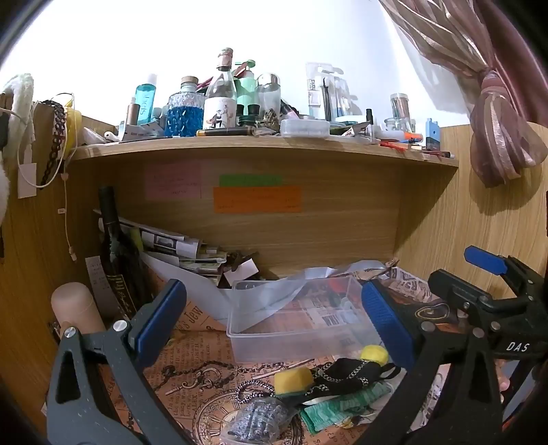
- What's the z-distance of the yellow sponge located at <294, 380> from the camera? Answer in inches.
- Around 6.6 in
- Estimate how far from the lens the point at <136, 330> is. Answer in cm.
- Around 6.1 cm
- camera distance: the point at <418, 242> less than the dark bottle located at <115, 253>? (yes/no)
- No
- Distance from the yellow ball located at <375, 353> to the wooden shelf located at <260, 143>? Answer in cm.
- Around 34.0 cm
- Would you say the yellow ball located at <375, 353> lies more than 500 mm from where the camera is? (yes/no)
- No
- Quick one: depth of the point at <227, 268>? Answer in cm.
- Around 43.5 cm
